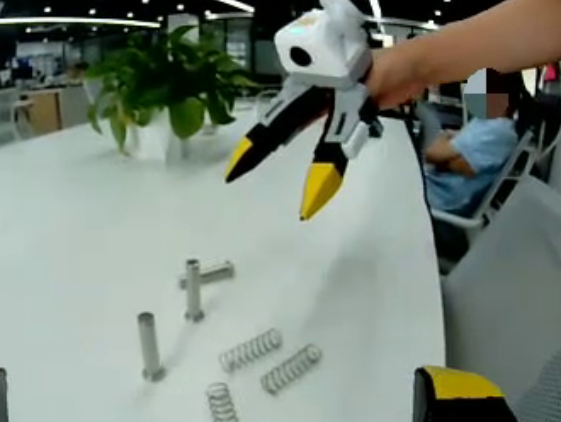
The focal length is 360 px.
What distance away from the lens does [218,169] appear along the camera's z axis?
0.73 metres

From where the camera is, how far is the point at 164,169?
2.365 feet

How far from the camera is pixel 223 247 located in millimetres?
434

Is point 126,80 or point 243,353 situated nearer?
point 243,353

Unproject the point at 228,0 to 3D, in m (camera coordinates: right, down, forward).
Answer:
(-0.711, -3.563, 5.335)

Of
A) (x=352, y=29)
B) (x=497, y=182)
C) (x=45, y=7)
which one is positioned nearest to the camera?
(x=352, y=29)

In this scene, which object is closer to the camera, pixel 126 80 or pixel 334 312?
pixel 334 312

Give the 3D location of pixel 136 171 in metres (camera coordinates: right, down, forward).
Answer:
(-0.295, -0.085, 0.701)

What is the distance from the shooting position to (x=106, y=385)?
0.22 meters

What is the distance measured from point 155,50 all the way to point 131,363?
63.1 cm

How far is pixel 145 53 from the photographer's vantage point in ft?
2.15

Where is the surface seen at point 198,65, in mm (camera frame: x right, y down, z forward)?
(-155, -293, 668)

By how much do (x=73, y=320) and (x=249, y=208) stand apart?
329mm

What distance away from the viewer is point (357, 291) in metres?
0.37

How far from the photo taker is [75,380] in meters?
0.22

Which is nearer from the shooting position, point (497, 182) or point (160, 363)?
point (160, 363)

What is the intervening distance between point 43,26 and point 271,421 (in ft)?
22.09

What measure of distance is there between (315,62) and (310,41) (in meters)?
0.02

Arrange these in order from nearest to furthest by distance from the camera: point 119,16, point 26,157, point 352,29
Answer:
point 352,29, point 26,157, point 119,16

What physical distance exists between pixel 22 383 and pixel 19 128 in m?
3.35

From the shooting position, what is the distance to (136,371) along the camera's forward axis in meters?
0.24

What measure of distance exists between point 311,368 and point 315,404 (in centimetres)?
3.7

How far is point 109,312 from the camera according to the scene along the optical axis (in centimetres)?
29.6
